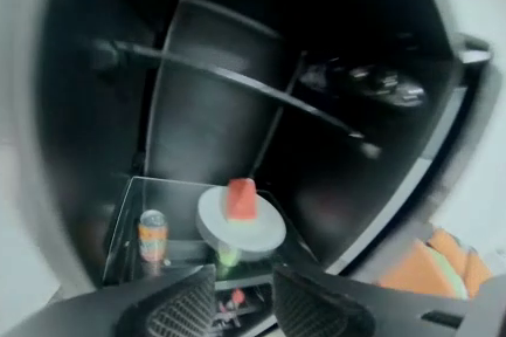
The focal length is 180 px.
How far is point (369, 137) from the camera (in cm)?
21.5
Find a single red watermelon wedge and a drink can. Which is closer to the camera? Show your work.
Single red watermelon wedge: pixel (241, 197), depth ≈ 26.4 cm
Drink can: pixel (152, 234), depth ≈ 31.5 cm
Compare the depths: 26.4 < 31.5
Closer to the camera: single red watermelon wedge
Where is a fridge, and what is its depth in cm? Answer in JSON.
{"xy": [221, 128], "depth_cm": 37.7}
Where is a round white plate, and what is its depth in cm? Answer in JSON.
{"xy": [263, 229], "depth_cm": 27.0}
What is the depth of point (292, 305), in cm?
7.6
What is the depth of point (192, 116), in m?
0.34
